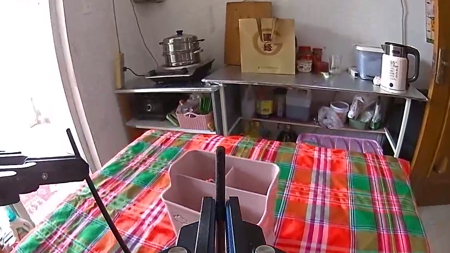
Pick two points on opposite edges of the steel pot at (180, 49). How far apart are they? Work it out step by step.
Physical size ≈ 23.0 cm
Opposite edges: (162, 50), (199, 45)
Apparent size = √((199 - 162)² + (50 - 45)²) = 37 px
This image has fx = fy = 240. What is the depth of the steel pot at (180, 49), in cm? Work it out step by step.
Depth = focal length · physical size / apparent size = 240 · 23.0 / 37 = 149.2 cm
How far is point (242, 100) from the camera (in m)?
1.569
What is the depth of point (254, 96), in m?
1.545
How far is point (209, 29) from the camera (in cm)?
157.4
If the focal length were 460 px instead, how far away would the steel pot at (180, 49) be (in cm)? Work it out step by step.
Depth = focal length · physical size / apparent size = 460 · 23.0 / 37 = 285.9 cm
